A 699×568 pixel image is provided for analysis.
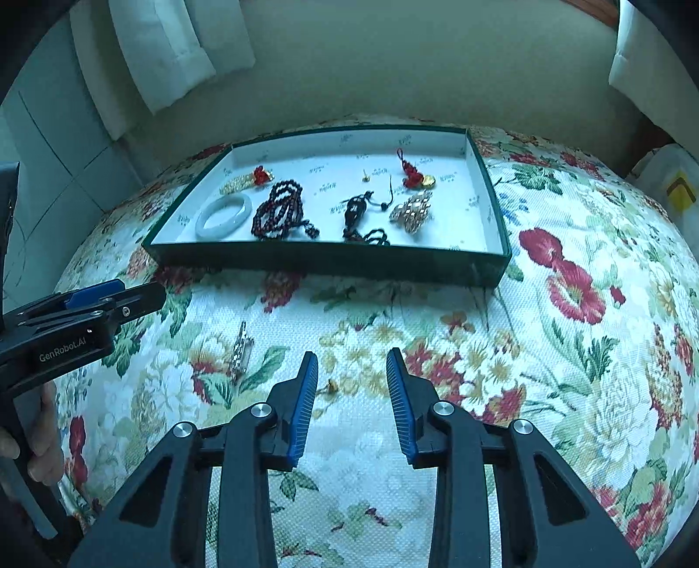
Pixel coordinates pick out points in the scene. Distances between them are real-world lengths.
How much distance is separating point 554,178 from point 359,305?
0.977ft

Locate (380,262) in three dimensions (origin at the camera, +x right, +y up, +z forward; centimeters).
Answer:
(1.8, 1.9, 17.2)

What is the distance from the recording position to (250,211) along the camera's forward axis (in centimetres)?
25.6

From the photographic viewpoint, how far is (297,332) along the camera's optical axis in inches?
6.80

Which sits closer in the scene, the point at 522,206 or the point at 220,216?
the point at 522,206

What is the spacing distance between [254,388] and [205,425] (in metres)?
0.046

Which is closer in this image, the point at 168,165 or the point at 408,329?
the point at 408,329

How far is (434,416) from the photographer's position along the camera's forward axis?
0.242 ft

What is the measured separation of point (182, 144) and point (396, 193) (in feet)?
2.163

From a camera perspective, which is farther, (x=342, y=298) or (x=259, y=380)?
(x=342, y=298)

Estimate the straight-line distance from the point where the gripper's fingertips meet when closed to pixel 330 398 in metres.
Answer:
0.032

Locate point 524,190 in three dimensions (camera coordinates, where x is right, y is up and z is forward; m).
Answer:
(0.186, 0.111, 0.232)

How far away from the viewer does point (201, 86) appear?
40.5 centimetres

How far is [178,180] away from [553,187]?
0.626 m

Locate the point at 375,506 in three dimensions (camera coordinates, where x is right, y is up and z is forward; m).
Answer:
(0.012, -0.110, 0.106)

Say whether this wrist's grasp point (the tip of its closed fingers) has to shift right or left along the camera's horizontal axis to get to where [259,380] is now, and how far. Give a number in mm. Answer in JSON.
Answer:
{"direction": "left", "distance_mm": 60}

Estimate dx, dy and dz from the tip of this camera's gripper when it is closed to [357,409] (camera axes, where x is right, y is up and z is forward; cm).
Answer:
(0.2, -2.8, 1.0)

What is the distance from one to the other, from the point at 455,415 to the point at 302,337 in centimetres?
11.8

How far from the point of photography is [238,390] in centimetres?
15.3

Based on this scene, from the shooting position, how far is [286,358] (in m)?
0.163

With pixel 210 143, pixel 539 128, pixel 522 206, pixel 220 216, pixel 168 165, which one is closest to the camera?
pixel 522 206

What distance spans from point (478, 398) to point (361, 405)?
0.066 metres

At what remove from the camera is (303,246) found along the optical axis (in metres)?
0.171

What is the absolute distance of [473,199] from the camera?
0.740 ft

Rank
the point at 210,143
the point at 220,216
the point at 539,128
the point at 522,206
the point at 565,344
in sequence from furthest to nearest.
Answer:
the point at 210,143 > the point at 539,128 > the point at 220,216 > the point at 522,206 > the point at 565,344

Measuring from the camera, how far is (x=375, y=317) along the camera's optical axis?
172 millimetres

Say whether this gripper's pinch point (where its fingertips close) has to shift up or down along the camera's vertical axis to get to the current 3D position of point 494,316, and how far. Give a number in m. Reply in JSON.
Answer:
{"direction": "up", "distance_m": 0.021}
